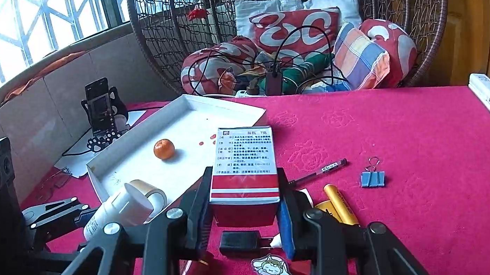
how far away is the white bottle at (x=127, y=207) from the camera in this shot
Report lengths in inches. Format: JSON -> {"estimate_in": 5.0}
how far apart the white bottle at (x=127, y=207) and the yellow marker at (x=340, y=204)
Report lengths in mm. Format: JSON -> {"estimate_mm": 212}
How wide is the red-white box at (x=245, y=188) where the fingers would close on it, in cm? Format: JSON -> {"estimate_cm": 3.1}
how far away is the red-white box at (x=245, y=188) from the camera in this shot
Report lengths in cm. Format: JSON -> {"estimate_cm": 9.3}
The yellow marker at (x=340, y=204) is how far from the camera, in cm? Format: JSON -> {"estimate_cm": 21.1}
